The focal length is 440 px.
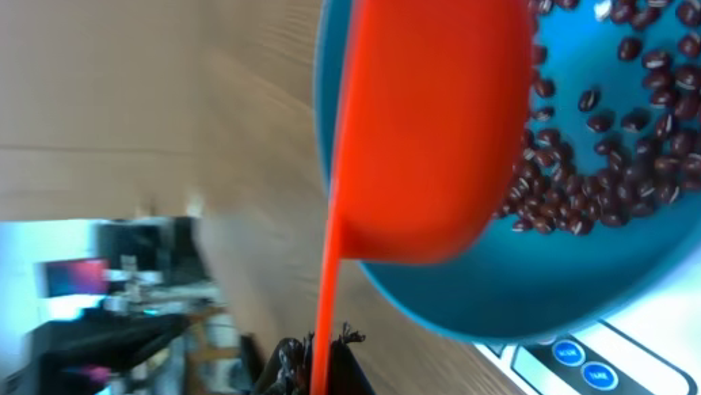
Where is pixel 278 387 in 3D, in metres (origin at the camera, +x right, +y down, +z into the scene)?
(-0.012, 0.030, 0.070)

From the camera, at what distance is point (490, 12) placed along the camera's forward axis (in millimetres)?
86

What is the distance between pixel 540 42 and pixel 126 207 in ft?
2.911

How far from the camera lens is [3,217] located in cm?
77.3

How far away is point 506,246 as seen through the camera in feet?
0.592

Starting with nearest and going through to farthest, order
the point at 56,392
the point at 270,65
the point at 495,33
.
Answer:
the point at 495,33
the point at 56,392
the point at 270,65

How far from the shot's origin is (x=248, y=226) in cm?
65.4

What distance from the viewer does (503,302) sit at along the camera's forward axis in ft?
0.488

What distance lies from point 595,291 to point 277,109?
46.6cm

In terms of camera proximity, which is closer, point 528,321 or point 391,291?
point 528,321

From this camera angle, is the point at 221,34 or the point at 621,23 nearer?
the point at 621,23

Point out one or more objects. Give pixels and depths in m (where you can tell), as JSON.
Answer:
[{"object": "bowl", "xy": [532, 292], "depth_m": 0.150}, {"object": "scoop", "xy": [429, 109]}]

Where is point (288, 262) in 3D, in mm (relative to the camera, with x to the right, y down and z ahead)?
(-75, 78, 521)

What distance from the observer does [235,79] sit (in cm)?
69.7

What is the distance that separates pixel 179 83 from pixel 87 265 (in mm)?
2229

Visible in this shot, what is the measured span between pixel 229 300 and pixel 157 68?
0.451 meters

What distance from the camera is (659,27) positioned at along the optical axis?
14.2cm

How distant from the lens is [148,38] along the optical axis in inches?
30.54
